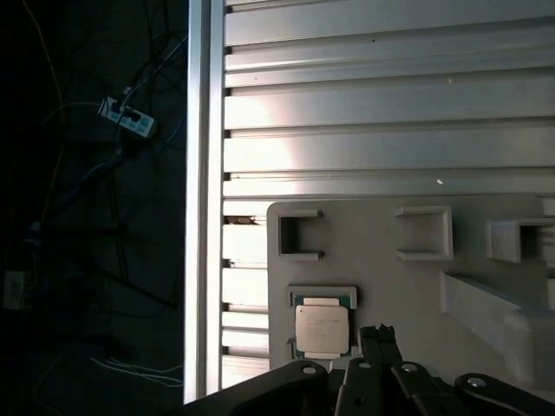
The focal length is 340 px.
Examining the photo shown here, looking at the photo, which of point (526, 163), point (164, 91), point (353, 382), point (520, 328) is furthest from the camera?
point (164, 91)

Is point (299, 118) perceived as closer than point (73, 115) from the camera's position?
Yes

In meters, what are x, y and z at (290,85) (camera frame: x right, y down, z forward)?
(0.012, -0.110, 0.292)

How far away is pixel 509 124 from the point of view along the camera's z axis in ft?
0.822

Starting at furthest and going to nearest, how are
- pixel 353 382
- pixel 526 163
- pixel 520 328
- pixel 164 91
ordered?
1. pixel 164 91
2. pixel 526 163
3. pixel 520 328
4. pixel 353 382

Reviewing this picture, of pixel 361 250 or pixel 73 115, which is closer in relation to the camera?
pixel 361 250

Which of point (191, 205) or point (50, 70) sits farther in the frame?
point (50, 70)

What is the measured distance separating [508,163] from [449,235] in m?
0.082

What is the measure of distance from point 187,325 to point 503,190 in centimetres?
27.6

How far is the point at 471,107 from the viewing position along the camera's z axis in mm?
256

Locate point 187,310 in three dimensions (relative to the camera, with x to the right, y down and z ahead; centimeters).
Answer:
(-7.8, 8.4, 30.2)

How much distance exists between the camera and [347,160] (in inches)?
11.01

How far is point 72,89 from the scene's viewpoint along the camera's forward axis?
130.3cm

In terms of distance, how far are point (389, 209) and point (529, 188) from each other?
0.099 metres

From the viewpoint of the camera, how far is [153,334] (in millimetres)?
1198

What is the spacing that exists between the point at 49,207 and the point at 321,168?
1380 millimetres

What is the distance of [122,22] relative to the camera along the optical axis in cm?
125.5

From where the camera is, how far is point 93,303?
1.258 metres

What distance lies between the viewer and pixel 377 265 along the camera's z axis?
0.269 metres

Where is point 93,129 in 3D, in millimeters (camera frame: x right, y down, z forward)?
(-683, -319, 1276)

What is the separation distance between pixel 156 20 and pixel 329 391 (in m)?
1.425

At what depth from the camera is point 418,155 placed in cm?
26.6

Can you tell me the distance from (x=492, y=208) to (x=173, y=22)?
4.233ft
